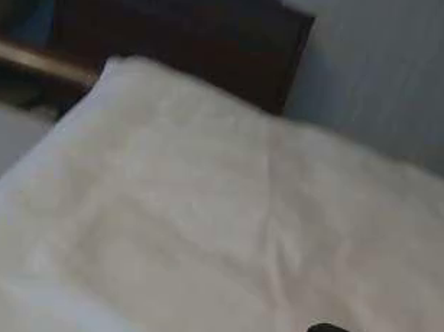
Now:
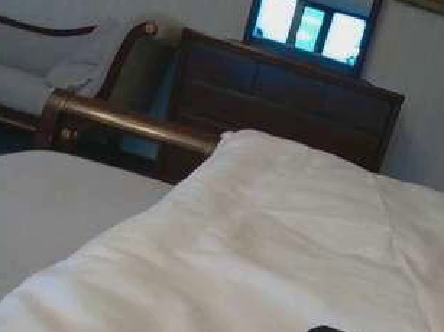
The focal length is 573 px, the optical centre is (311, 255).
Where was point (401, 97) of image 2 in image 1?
[311, 18]
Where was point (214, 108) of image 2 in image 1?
[106, 20]
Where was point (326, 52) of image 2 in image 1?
out of view
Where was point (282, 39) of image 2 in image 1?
out of view
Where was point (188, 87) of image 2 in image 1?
out of view
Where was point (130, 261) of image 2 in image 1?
out of view
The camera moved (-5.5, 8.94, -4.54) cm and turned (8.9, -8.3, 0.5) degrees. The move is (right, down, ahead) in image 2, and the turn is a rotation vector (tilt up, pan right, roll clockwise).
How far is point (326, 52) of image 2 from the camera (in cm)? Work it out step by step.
Same point in image 1: out of view, so can't triangulate
Estimated depth: about 325.7 cm
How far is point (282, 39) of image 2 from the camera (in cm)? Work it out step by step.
Same point in image 1: out of view, so can't triangulate
Estimated depth: about 324.1 cm
